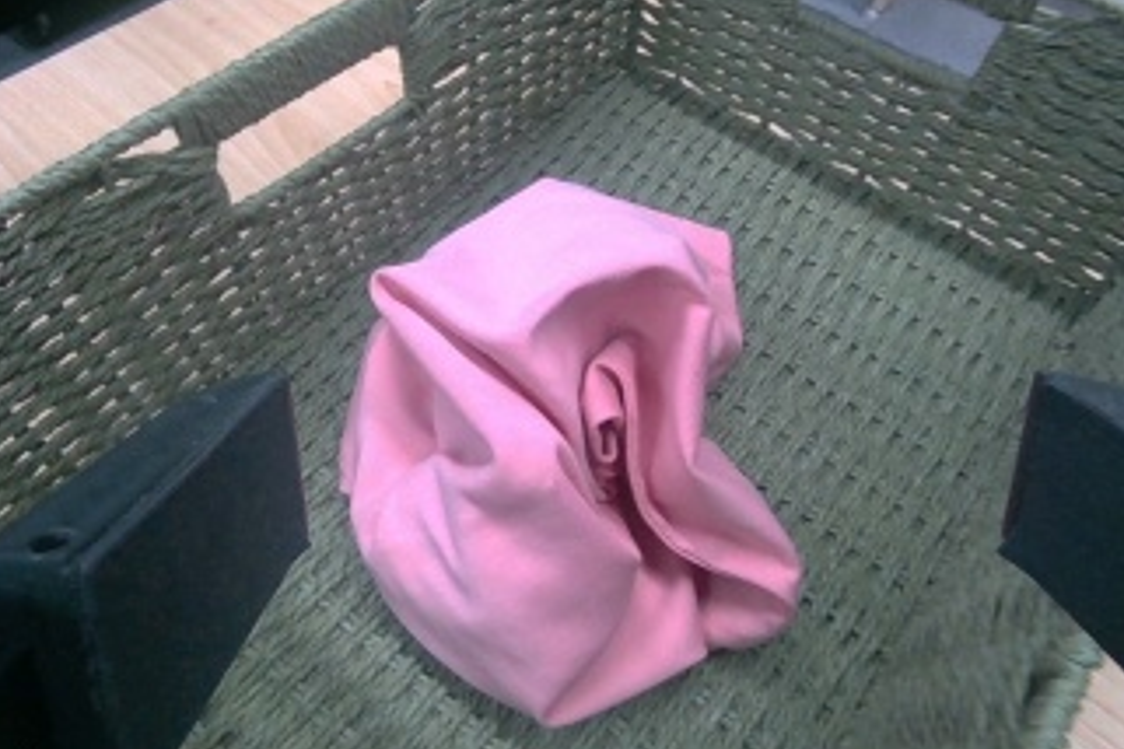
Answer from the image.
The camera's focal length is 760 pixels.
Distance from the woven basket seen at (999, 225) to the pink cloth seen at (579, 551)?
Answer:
Approximately 9.8 inches
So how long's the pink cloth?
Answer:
Approximately 6.3 inches
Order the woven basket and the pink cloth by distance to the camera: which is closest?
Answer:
The pink cloth
